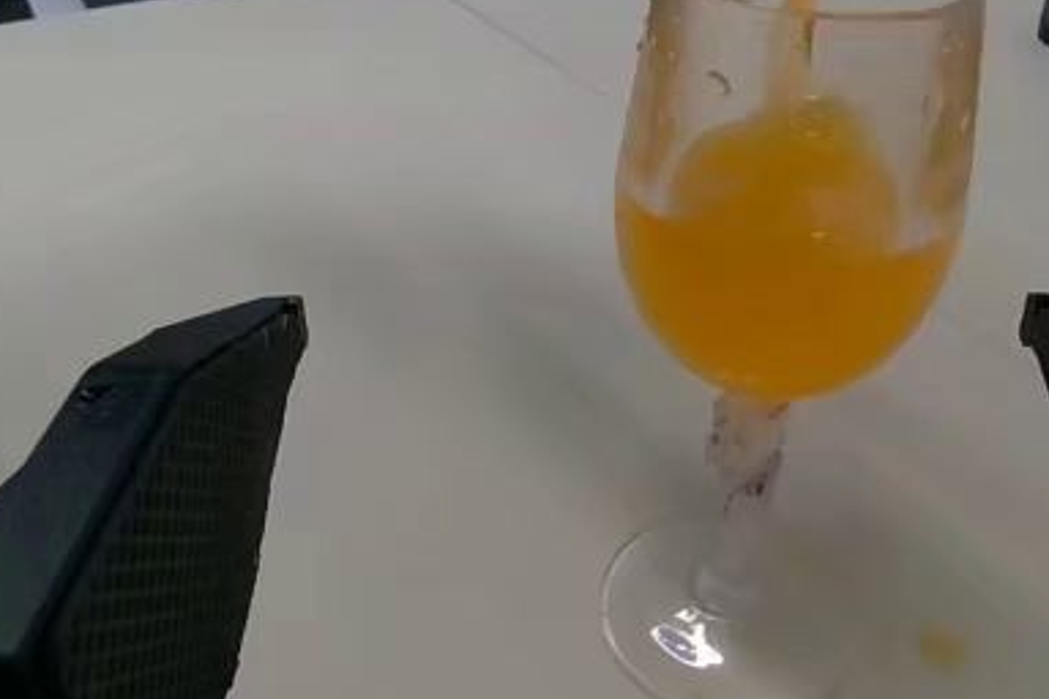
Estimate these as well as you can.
Q: Determine the physical width of the drink at pixel (774, 268).
A: 56 millimeters.
Q: Need depth of the drink at pixel (774, 268) from the camera.
A: 198 millimeters.
